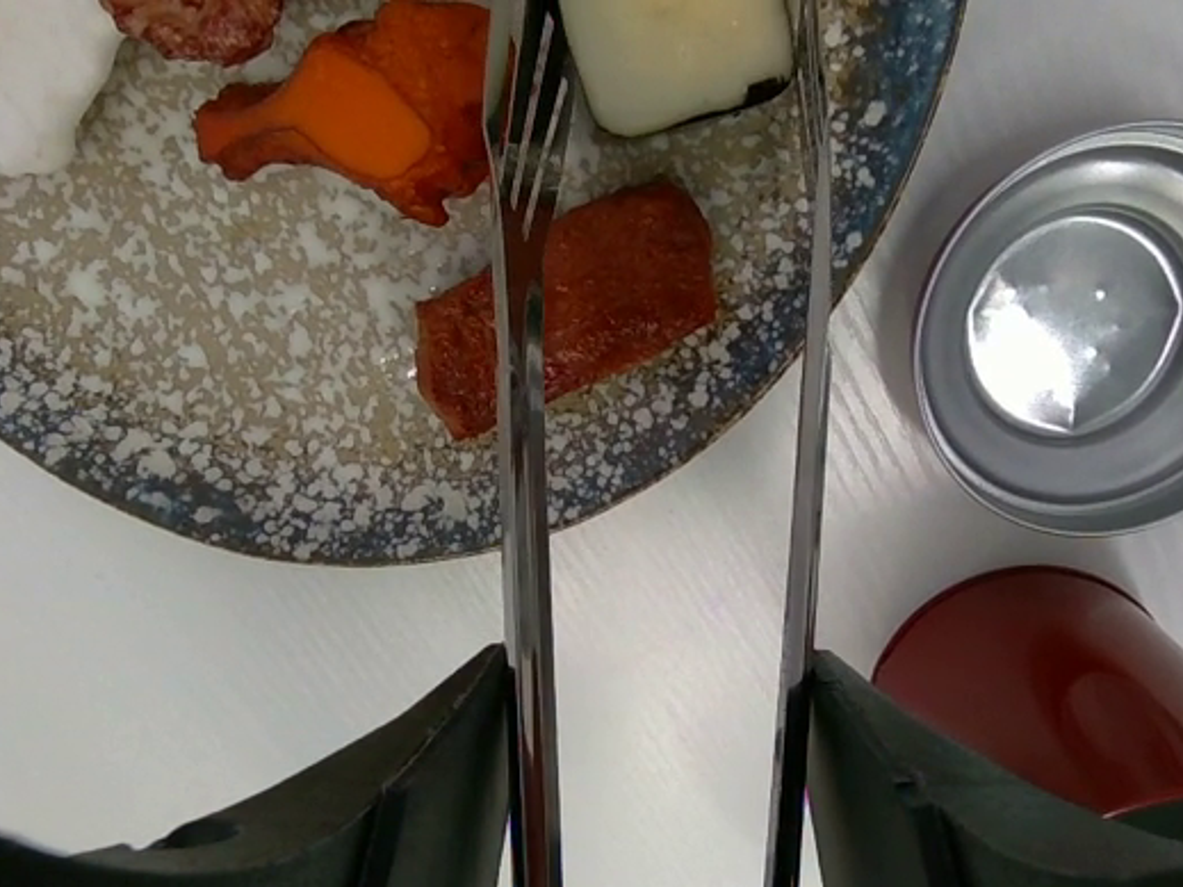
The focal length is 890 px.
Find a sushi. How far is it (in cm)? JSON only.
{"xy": [659, 62], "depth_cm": 17.0}
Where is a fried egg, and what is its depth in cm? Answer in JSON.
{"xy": [26, 62], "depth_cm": 17.9}
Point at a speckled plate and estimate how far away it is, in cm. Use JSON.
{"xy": [188, 340], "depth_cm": 21.7}
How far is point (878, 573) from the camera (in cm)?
24.0
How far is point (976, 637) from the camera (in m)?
0.219
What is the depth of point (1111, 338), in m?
0.215
